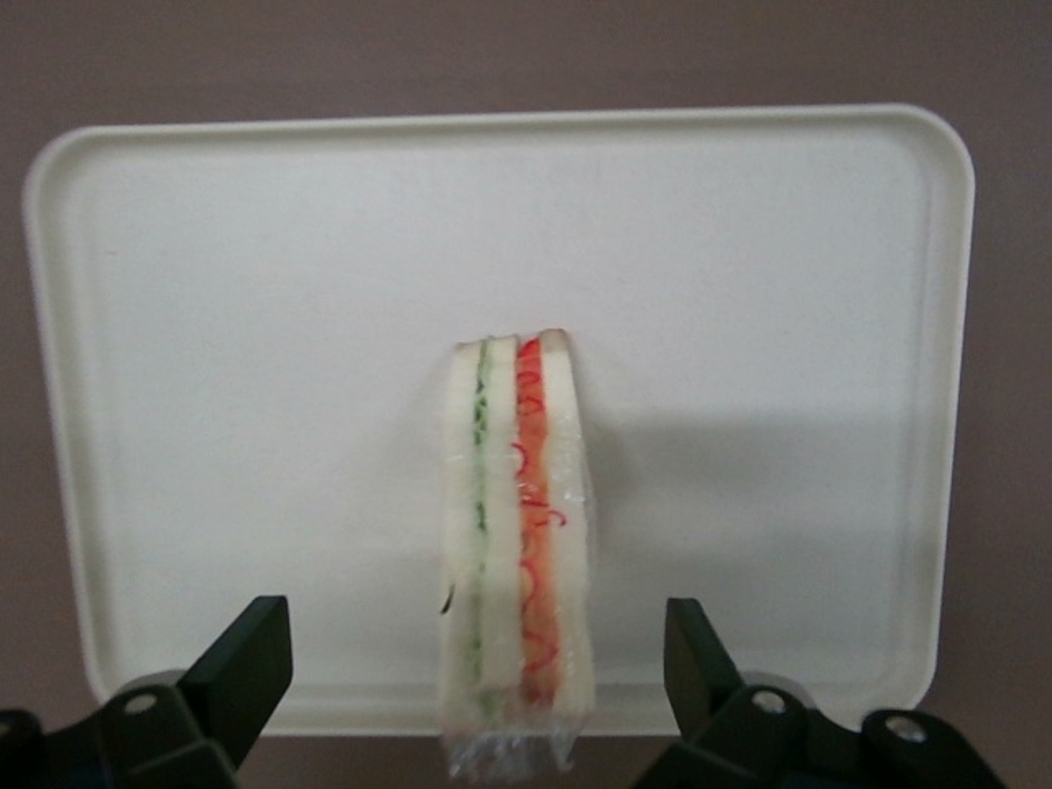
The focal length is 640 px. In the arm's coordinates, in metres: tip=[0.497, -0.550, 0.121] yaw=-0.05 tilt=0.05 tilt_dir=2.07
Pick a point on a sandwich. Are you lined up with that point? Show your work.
Sandwich: at (515, 543)
Going straight down, the gripper lands at: (497, 540)
Error right in the image ≈ 0.006 m
Error up in the image ≈ -0.002 m
Image right, in the arm's axes = (cos(yaw), sin(yaw)) = (cos(-0.05), sin(-0.05)) = (0.999, -0.050)
Image up, in the arm's axes = (-sin(yaw), cos(yaw)) = (0.050, 0.999)
Move = error right * image right + error up * image up = 0.006 * (0.999, -0.050) + (-0.002) * (0.050, 0.999) = (0.006, -0.002) m
New position = tip + move = (0.497, -0.550) + (0.006, -0.002) = (0.503, -0.552) m
Length of the move = sqrt(0.006^2 + (-0.002)^2) = 0.006 m
Lined up (within 0.02 m)? 0.006 < 0.02, so yes
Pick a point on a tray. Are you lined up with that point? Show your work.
Tray: at (789, 296)
Going straight down, the gripper lands at: (497, 540)
Error right in the image ≈ 0.118 m
Error up in the image ≈ 0.082 m
Image right, in the arm's axes = (cos(yaw), sin(yaw)) = (cos(-0.05), sin(-0.05)) = (0.999, -0.050)
Image up, in the arm's axes = (-sin(yaw), cos(yaw)) = (0.050, 0.999)
Move = error right * image right + error up * image up = 0.118 * (0.999, -0.050) + 0.082 * (0.050, 0.999) = (0.122, 0.076) m
New position = tip + move = (0.497, -0.550) + (0.122, 0.076) = (0.619, -0.474) m
Length of the move = sqrt(0.122^2 + 0.076^2) = 0.144 m
Lined up (within 0.02 m)? 0.144 >= 0.02, so no
